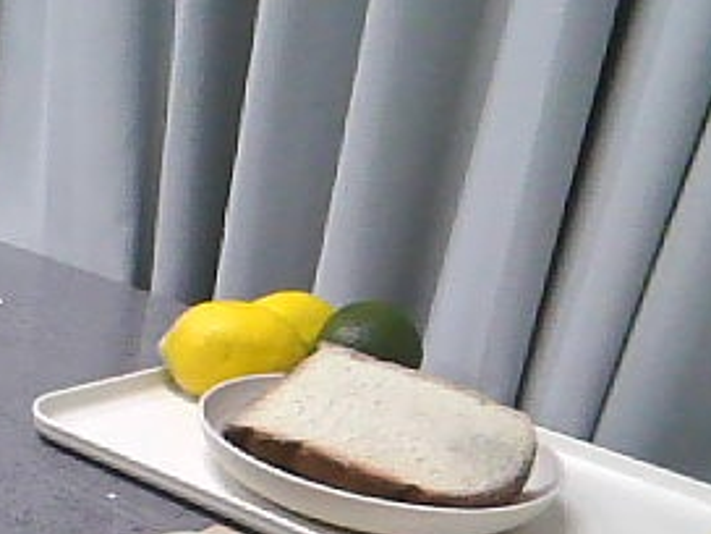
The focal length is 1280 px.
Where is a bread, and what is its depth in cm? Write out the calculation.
Pixel: (354, 422)
Edge pixels: (264, 393), (526, 476)
Span in the image = √((526 − 264)² + (476 − 393)²) = 275 px
Actual span ≈ 13.7 cm
Depth = focal length × actual span ÷ span in the image = 1280 × 13.7 ÷ 275 = 63.8 cm
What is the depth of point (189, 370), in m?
0.773
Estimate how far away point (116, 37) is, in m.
1.039
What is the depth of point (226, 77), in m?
1.011
